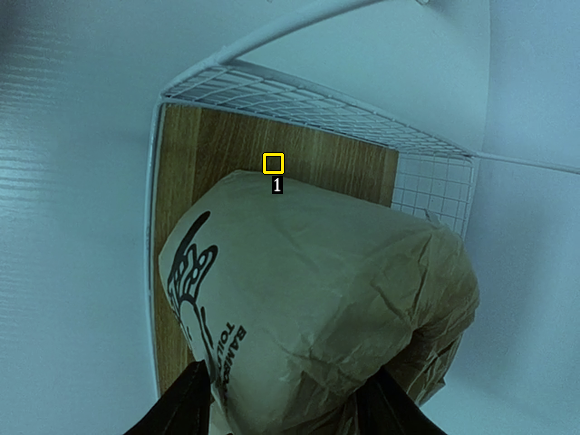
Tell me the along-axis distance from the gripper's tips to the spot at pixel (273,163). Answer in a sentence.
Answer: It's 4.6in.
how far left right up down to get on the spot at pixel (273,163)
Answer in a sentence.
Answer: Shift 0.2in left and 1.4in up.
